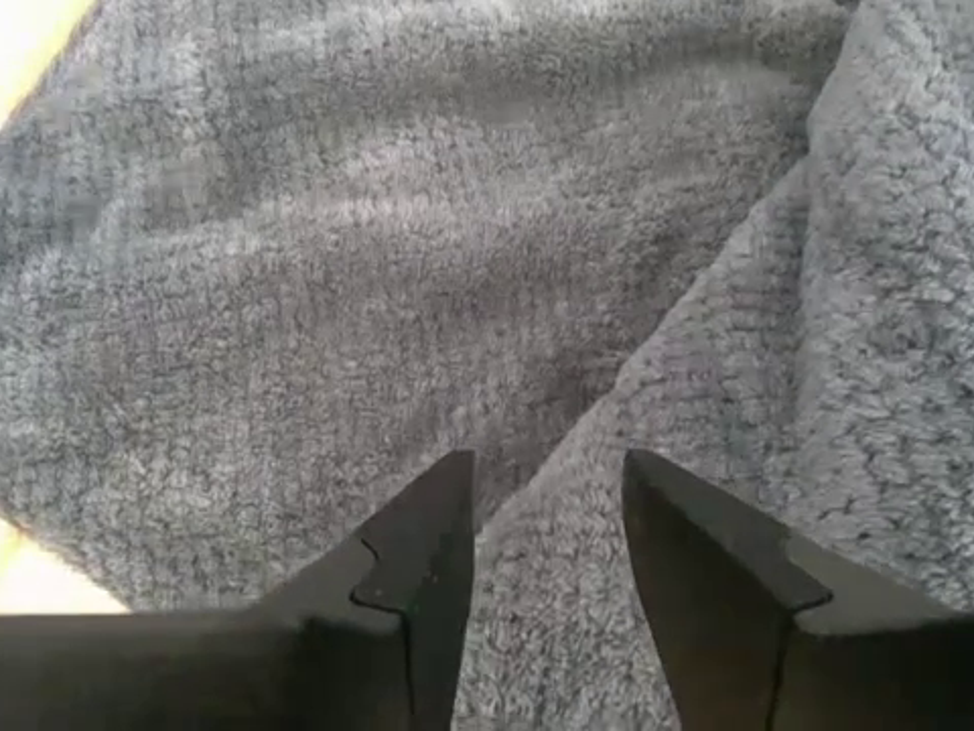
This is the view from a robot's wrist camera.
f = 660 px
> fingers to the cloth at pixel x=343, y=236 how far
14.7 cm
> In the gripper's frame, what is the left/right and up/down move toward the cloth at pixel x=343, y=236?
left: 6.3 cm / up: 2.2 cm
